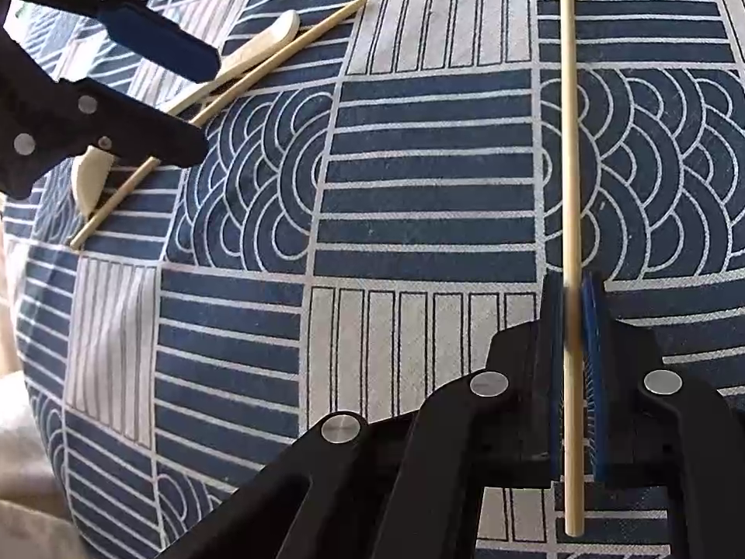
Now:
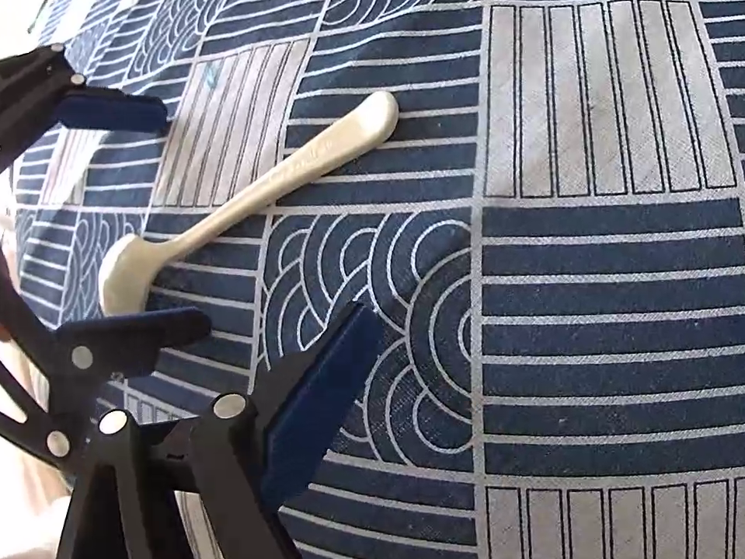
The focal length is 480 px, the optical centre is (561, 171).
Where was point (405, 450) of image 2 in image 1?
[263, 260]
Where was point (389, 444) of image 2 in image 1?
[253, 256]
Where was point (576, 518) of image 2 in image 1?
[373, 317]
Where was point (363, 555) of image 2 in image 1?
[220, 353]
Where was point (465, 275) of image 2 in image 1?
[324, 128]
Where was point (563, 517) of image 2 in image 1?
[363, 315]
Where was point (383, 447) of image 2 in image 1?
[249, 259]
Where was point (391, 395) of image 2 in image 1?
[261, 217]
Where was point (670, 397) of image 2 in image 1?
[454, 215]
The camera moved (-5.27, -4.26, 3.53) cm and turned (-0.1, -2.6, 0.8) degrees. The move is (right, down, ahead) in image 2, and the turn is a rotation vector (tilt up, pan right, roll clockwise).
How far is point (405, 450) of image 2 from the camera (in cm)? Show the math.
Match in image 1: (263, 260)
Lens distortion: too large to triangulate
Depth by eye ≈ 10.5 cm
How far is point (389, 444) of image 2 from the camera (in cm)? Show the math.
Match in image 1: (253, 256)
Lens distortion: too large to triangulate
Depth by eye ≈ 10.6 cm
